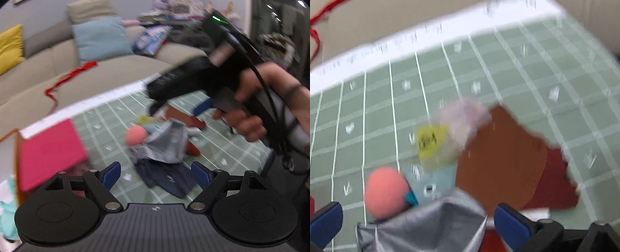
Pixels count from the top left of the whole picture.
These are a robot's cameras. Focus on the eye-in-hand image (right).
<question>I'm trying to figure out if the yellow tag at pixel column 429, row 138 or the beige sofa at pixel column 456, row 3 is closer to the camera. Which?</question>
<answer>The yellow tag</answer>
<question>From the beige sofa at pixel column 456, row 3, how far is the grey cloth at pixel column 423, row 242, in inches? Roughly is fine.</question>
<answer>Approximately 18 in</answer>
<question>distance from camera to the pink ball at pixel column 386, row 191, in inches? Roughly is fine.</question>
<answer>Approximately 9 in</answer>
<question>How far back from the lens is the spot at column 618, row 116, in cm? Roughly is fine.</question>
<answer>Approximately 27 cm</answer>
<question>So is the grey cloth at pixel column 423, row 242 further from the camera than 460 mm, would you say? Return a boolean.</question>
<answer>False</answer>
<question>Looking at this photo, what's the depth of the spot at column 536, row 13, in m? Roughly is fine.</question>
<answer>Approximately 0.42 m</answer>
